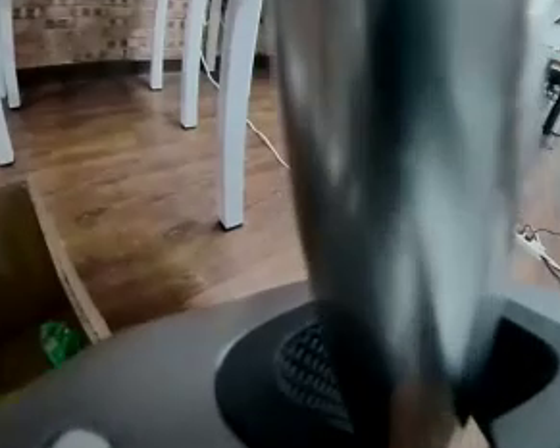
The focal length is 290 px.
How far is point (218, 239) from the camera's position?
2.699ft

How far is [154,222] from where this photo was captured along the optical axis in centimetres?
84.4

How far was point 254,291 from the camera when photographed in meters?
0.72

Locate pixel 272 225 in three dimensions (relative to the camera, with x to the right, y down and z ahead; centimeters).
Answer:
(-2.2, 0.6, 87.6)

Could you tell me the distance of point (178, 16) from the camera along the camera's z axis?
1.63 metres

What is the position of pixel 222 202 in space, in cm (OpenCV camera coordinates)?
(-14.9, -5.2, 80.9)

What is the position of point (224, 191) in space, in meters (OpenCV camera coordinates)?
(-0.140, -0.078, 0.776)

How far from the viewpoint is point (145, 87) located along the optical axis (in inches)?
59.17

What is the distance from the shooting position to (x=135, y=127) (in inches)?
46.80

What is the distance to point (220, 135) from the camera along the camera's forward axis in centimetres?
68.8

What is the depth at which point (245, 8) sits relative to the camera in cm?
48.7

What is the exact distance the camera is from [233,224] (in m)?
0.85
